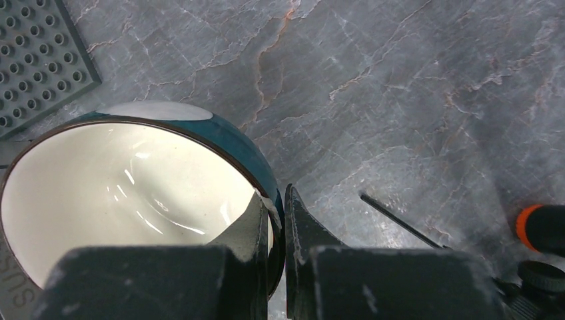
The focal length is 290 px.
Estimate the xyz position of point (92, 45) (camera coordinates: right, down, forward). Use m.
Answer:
(-0.155, -0.095, 0.234)

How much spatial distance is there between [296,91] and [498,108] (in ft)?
0.46

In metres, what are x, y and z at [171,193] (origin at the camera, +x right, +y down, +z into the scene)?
(-0.056, 0.016, 0.147)

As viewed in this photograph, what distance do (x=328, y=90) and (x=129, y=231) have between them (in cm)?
15.6

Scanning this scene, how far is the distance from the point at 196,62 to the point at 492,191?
0.24 m

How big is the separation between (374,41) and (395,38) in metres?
0.01

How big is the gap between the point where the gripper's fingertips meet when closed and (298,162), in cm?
7.2

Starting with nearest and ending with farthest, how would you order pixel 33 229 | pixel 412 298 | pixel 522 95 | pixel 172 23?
pixel 412 298
pixel 33 229
pixel 522 95
pixel 172 23

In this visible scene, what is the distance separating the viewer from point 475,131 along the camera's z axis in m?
0.20

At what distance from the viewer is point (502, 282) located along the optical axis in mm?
179

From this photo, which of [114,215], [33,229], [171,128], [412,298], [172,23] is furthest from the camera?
[172,23]

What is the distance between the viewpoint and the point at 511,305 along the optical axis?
0.554 ft

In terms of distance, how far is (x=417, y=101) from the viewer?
7.95 inches

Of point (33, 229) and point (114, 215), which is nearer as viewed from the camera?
point (33, 229)

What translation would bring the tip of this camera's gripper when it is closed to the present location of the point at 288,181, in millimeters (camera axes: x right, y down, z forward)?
(7, -1, 71)

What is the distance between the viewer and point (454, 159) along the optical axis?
0.20m

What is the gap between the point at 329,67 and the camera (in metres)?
0.21

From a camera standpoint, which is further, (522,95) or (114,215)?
(522,95)

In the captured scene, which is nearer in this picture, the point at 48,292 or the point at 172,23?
the point at 48,292

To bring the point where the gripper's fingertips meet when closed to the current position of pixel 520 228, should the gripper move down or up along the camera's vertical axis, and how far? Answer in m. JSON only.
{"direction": "down", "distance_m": 0.028}

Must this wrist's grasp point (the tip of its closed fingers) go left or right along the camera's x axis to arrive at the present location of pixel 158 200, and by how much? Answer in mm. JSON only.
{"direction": "left", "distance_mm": 62}

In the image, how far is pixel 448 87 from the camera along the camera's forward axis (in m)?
0.20

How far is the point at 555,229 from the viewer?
0.17 m

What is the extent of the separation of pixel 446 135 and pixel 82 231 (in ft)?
0.74

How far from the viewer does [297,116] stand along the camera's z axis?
21.5cm

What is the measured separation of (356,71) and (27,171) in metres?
0.19

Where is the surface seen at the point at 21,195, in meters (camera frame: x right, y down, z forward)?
(-0.098, 0.013, 0.108)
